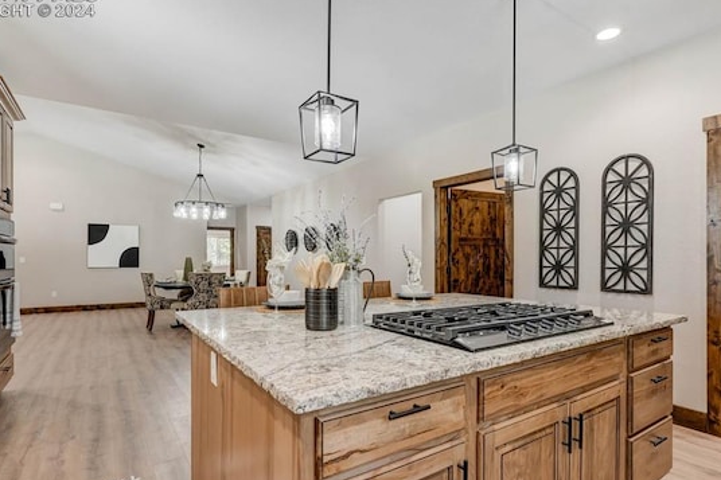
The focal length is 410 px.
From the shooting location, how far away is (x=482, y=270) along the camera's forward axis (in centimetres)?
512

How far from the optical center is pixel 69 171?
8.76 metres

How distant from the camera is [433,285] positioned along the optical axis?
4.79 m

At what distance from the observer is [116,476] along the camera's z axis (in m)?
2.24

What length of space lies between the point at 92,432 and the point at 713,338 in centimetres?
422

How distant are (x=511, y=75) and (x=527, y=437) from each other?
2.91 metres

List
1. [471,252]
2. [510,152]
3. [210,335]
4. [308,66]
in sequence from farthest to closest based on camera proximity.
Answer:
1. [471,252]
2. [308,66]
3. [510,152]
4. [210,335]

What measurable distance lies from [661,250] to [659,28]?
1462mm

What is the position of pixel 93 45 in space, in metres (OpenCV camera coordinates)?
(-1.97, -1.43, 3.11)

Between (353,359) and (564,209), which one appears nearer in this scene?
(353,359)

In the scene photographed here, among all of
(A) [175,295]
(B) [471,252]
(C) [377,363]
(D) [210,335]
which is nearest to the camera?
(C) [377,363]

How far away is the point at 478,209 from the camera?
5.18 metres

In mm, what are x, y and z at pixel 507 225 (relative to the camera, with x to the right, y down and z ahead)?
(1414, -135, 3981)

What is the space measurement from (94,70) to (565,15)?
3557mm

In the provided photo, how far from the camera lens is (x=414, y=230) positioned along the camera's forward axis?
6167 mm

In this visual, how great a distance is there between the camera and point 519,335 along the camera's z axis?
1435 mm

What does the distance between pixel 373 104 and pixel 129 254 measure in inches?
298

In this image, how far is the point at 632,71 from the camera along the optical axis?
3.10 m

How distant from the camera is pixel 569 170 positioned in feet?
11.4

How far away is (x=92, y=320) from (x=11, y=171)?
4.76 m

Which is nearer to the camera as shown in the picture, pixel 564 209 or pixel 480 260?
pixel 564 209

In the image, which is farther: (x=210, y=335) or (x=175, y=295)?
(x=175, y=295)

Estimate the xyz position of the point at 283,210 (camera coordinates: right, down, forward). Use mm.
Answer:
(-1678, -628, 9043)
